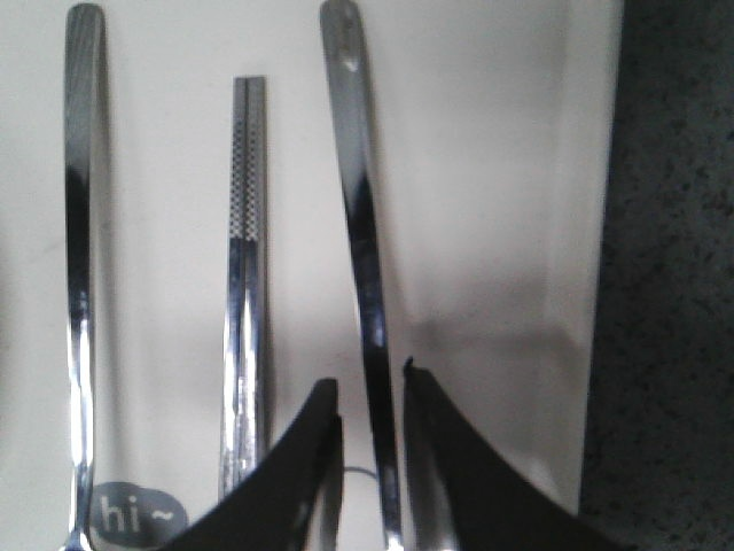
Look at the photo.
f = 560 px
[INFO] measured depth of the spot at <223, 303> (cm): 14.9
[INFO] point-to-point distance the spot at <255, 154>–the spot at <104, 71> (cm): 4.7
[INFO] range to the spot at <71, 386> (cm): 15.7
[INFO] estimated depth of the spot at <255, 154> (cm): 14.4
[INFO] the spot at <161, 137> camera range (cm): 14.9
